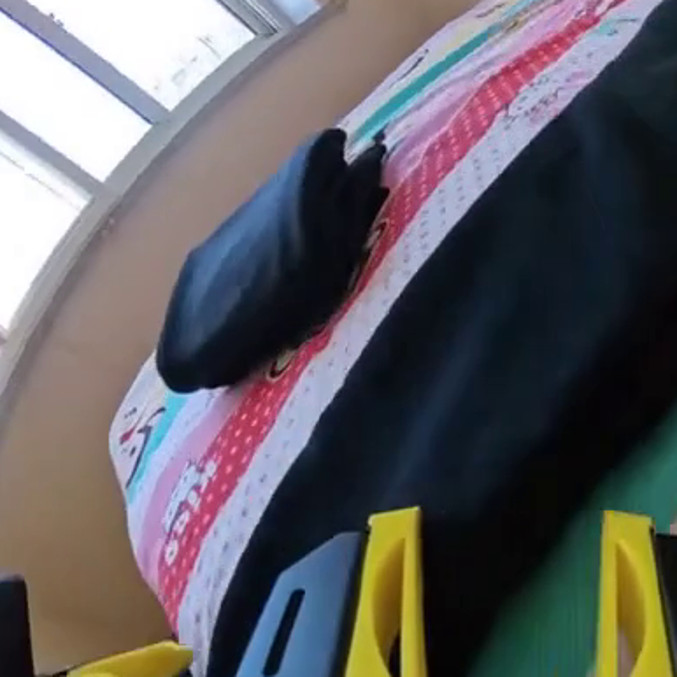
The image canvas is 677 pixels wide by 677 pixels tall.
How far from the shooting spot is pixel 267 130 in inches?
71.44

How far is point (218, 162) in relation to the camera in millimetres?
1774

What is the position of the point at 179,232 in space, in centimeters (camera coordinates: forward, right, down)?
(176.0, -54.5, -37.9)

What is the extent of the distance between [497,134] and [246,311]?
360 mm

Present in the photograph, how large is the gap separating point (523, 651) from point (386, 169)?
0.741 meters

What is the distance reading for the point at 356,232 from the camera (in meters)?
0.659

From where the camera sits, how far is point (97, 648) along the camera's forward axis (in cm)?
174.7

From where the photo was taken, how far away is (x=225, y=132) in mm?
1770

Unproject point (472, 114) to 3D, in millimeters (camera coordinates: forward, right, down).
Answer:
(703, 166, -333)

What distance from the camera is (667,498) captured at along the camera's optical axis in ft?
0.617

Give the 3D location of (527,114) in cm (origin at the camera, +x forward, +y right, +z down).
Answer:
(58.0, 20.3, -28.8)

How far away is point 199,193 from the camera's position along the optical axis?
69.51 inches

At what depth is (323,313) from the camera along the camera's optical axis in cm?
59.7

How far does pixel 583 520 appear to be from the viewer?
8.19 inches
